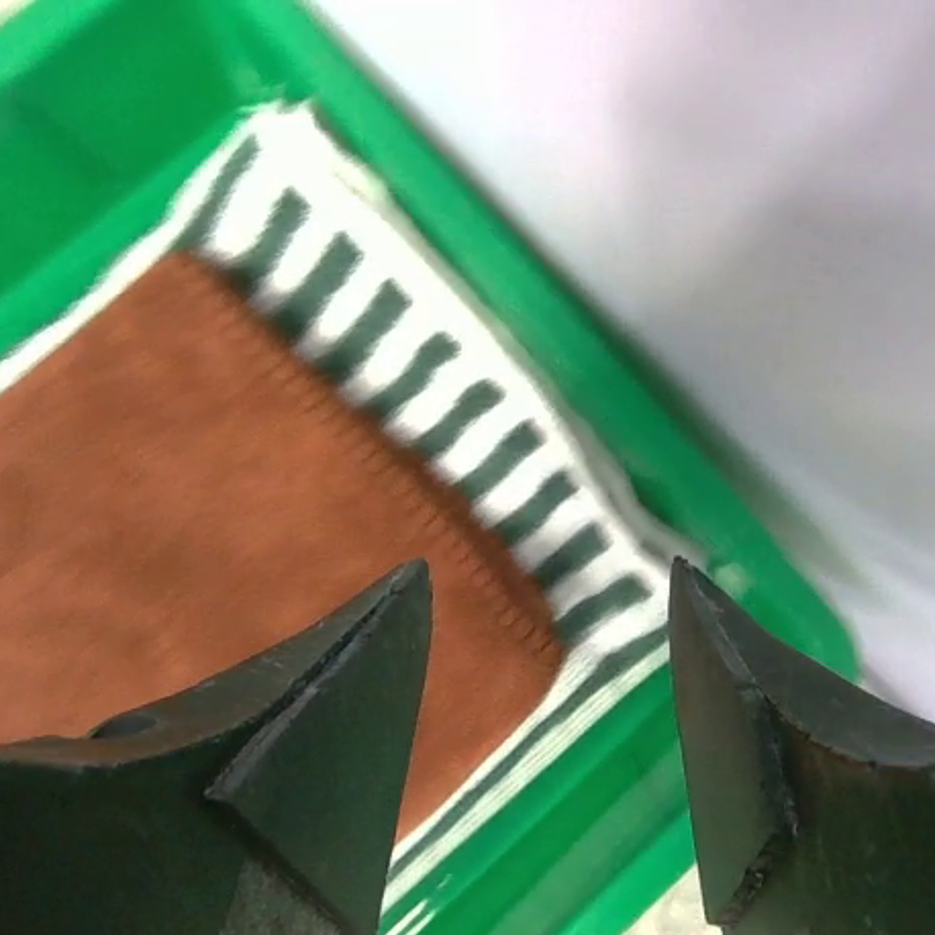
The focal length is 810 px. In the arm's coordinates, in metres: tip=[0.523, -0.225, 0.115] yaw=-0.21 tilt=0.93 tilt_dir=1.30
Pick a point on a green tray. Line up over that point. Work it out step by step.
Green tray: pixel (54, 141)
Going straight down, the gripper lands at: (537, 568)
Error right in the image ≈ -0.120 m
Error up in the image ≈ 0.104 m
Image right, in the arm's axes = (cos(yaw), sin(yaw)) = (cos(-0.21), sin(-0.21)) = (0.978, -0.208)
Image up, in the arm's axes = (-sin(yaw), cos(yaw)) = (0.208, 0.978)
Move = error right × image right + error up × image up = -0.120 × (0.978, -0.208) + 0.104 × (0.208, 0.978) = (-0.096, 0.127) m
Goal = tip + move = (0.523, -0.225) + (-0.096, 0.127) = (0.427, -0.098) m
Distance to move = √((-0.096)² + 0.127²) = 0.159 m
Lined up before moving (within 0.02 m)? 0.159 ≥ 0.02, so no
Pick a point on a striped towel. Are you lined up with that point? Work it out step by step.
Striped towel: pixel (288, 215)
Going straight down, the gripper lands at: (537, 568)
Error right in the image ≈ -0.061 m
Error up in the image ≈ 0.085 m
Image right, in the arm's axes = (cos(yaw), sin(yaw)) = (cos(-0.21), sin(-0.21)) = (0.978, -0.208)
Image up, in the arm's axes = (-sin(yaw), cos(yaw)) = (0.208, 0.978)
Move = error right × image right + error up × image up = -0.061 × (0.978, -0.208) + 0.085 × (0.208, 0.978) = (-0.042, 0.096) m
Goal = tip + move = (0.523, -0.225) + (-0.042, 0.096) = (0.481, -0.129) m
Distance to move = √((-0.042)² + 0.096²) = 0.105 m
Lined up (within 0.02 m)? 0.105 ≥ 0.02, so no
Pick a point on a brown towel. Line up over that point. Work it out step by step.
Brown towel: pixel (172, 499)
Going straight down, the gripper lands at: (537, 568)
Error right in the image ≈ -0.091 m
Error up in the image ≈ 0.017 m
Image right, in the arm's axes = (cos(yaw), sin(yaw)) = (cos(-0.21), sin(-0.21)) = (0.978, -0.208)
Image up, in the arm's axes = (-sin(yaw), cos(yaw)) = (0.208, 0.978)
Move = error right × image right + error up × image up = -0.091 × (0.978, -0.208) + 0.017 × (0.208, 0.978) = (-0.085, 0.036) m
Goal = tip + move = (0.523, -0.225) + (-0.085, 0.036) = (0.438, -0.189) m
Distance to move = √((-0.085)² + 0.036²) = 0.092 m
Lined up before moving (within 0.02 m)? 0.092 ≥ 0.02, so no
